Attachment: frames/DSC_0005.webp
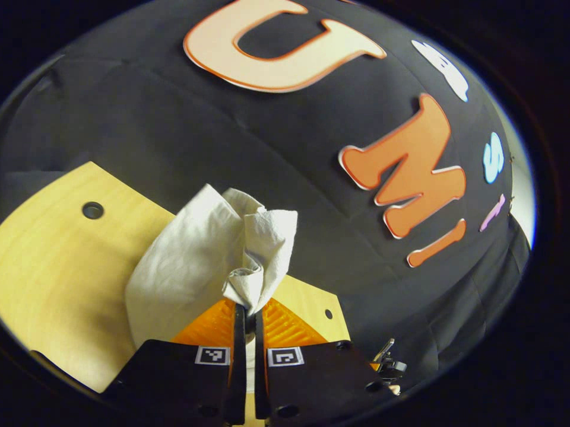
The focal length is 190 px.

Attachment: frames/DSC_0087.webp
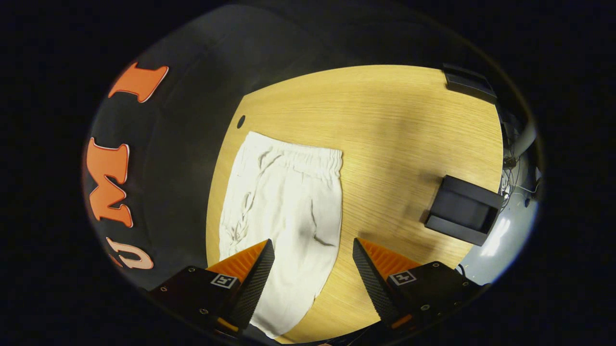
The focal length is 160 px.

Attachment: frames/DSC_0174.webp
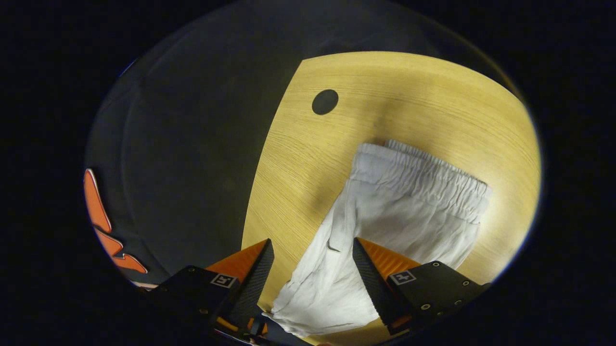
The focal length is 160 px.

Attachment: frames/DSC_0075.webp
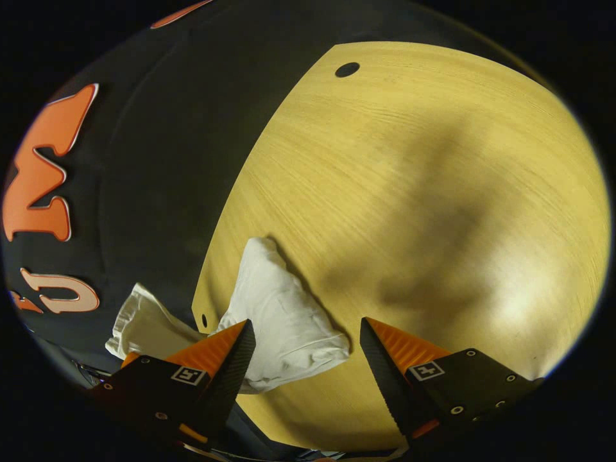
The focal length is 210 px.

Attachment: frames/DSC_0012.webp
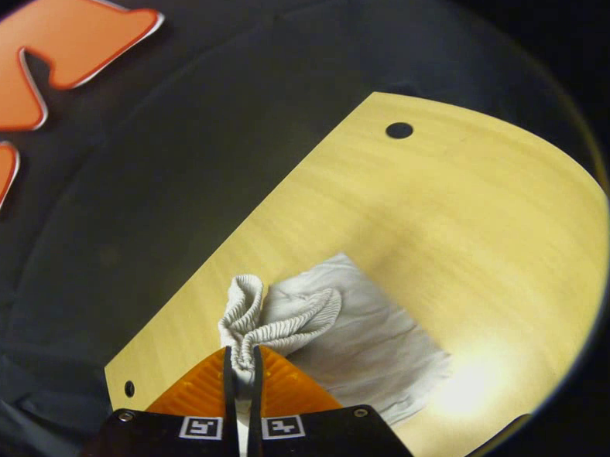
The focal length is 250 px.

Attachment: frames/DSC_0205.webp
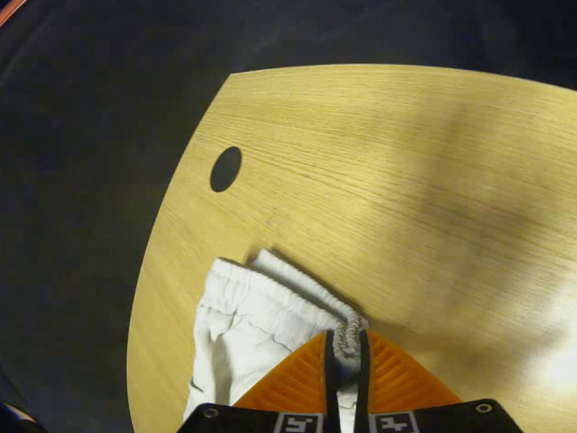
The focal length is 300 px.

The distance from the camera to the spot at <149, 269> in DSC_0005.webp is 6 inches.
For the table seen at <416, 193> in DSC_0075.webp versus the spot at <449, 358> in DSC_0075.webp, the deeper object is the table seen at <416, 193> in DSC_0075.webp.
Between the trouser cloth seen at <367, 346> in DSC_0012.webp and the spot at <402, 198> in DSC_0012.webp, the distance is 8 inches.
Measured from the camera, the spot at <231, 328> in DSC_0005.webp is 3 inches away.
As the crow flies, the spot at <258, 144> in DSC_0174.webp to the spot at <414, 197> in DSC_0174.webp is 14 inches.
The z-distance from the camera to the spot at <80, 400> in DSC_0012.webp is 11 inches.
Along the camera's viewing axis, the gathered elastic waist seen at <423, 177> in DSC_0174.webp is 5 inches out.
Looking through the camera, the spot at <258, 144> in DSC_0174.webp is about 14 inches away.
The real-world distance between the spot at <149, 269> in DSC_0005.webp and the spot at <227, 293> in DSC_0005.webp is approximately 5 inches.
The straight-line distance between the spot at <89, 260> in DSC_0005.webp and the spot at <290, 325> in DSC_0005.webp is 11 inches.
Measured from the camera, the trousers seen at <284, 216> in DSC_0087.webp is 9 inches away.
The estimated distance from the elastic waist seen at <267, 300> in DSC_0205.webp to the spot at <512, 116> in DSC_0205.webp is 8 inches.
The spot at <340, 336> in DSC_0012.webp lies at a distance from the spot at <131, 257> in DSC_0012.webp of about 13 inches.
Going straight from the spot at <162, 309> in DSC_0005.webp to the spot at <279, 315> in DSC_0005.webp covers 5 inches.
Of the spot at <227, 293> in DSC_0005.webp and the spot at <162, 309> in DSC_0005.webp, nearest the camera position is the spot at <227, 293> in DSC_0005.webp.
